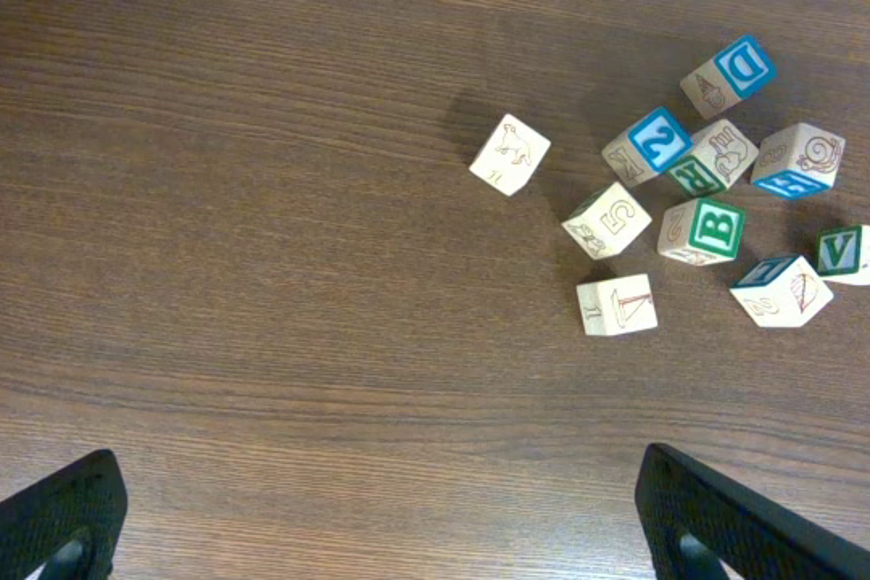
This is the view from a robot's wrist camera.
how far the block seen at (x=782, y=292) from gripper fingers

30.7 centimeters.

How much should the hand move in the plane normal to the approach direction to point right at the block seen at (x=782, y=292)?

22.8 centimeters right, 5.9 centimeters down.

